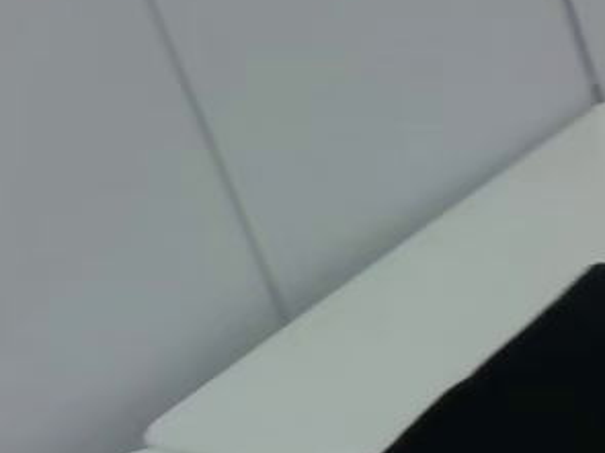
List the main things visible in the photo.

grey panelled surface, white slab, black area

Ranking point x=343, y=142 and point x=15, y=404 by distance from the camera, which comes out farther?

point x=343, y=142

Point x=523, y=197 closer than 200 centimeters to the lens?

yes

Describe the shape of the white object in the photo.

long, flat and straight-edged

What's the distance from my viewpoint to the pale panelled wall located at x=142, y=64?

92.7 centimeters

depth from camera for point x=370, y=244

106.0 centimeters

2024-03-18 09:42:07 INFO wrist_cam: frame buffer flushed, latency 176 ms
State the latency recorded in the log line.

The recorded latency is 176 ms.

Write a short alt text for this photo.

Tilted, blurry view of a white slab against grey panels

